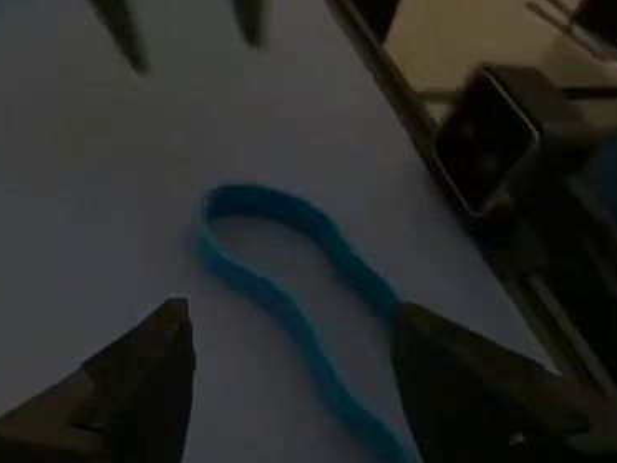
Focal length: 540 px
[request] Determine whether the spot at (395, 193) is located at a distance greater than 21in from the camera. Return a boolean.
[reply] False
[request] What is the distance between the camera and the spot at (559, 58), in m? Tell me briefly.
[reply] From the lens, the spot at (559, 58) is about 1.984m away.
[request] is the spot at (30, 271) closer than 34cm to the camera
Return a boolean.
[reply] True
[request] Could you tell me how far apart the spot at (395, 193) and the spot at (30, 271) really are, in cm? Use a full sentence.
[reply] Measured point to point, the spot at (395, 193) and the spot at (30, 271) are 14.5cm apart.
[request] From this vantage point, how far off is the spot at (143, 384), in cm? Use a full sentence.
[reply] In this image, the depth of the spot at (143, 384) is roughly 6.8cm.
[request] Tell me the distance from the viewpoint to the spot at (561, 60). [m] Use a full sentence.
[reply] The estimated depth of the spot at (561, 60) from the camera is 1.977m.
